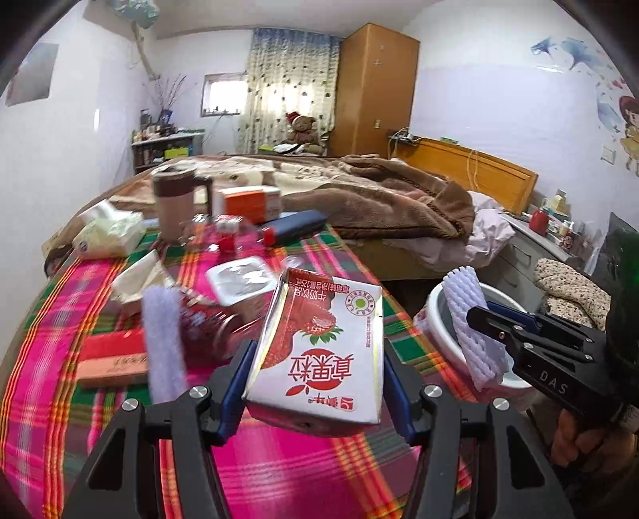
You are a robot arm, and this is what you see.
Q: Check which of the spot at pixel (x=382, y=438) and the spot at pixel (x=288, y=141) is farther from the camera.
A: spot at pixel (x=288, y=141)
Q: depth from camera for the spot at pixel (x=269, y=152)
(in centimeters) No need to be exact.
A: 221
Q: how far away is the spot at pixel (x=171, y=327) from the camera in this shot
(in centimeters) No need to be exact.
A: 18
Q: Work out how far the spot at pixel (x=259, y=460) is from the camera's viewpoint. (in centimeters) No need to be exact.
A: 14
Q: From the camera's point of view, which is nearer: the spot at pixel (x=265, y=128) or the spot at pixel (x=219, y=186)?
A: spot at pixel (x=219, y=186)
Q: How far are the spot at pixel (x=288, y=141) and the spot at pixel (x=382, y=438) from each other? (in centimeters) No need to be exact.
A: 277
